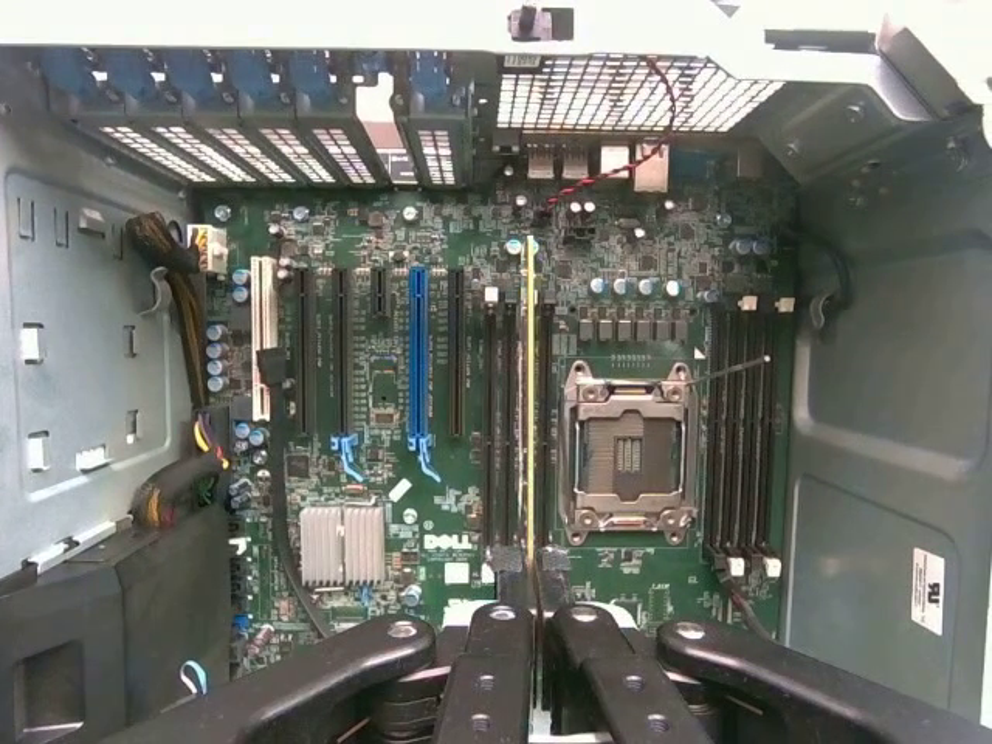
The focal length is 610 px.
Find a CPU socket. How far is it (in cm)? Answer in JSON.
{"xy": [628, 434], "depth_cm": 33.9}
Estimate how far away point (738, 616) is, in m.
0.351
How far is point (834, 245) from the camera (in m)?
0.306
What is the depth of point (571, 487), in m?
0.341
